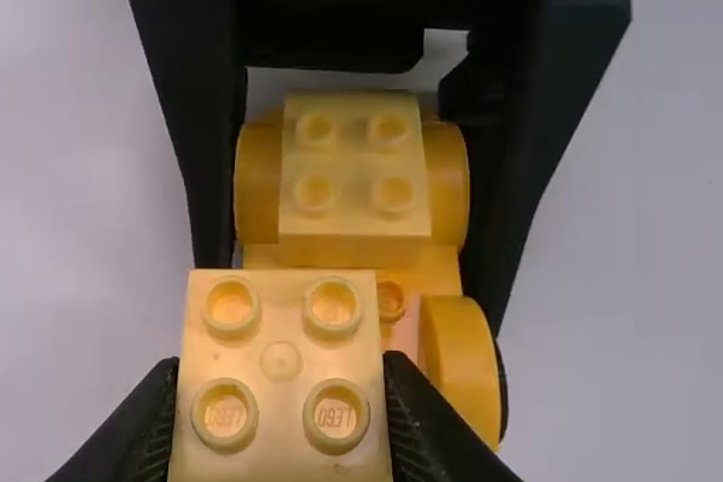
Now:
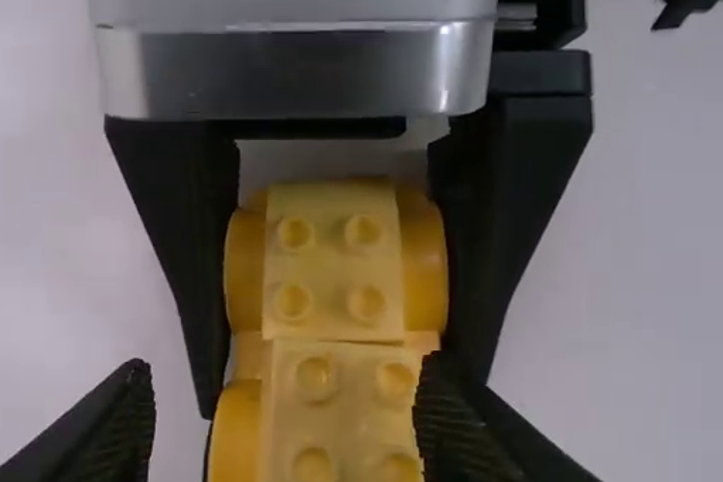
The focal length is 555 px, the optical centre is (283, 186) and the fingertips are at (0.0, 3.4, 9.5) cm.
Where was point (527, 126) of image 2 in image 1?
[564, 11]
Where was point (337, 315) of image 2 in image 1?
[361, 208]
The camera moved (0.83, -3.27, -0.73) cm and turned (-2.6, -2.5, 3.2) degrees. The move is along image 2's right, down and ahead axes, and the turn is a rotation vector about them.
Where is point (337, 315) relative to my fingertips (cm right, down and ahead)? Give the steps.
In image 1: (361, 208)
Lens distortion: small
Corrected for the turn = (361, 208) rotated by (2.6, 2.5, -3.2) degrees = (386, 178)
Shift in y = 178 - 315 = -137 px
Pixels from centre = 178 - 186 = -8 px
Depth = (focal length × move down - pixels from centre × move ahead) / shift = (555 × (-3.27) - (-8) × (-0.73)) / (-137) = (-1814.85 - 5.84) / (-137) = -1820.69 / (-137) = 13.3 cm
Right of the camera = (x - centre x) × depth / focal length = (337 - 283) × 13.3 / 555 = 1.3 cm
Down from the camera = (y - centre y) × depth / focal length = (315 - 186) × 13.3 / 555 = 3.1 cm
From the fingertips = (right, down, depth) - fingertips = (1.3, 3.1, 13.3) - (0.0, 3.4, 9.5) = (1.3, -0.3, 3.8) cm
Between the fingers? no
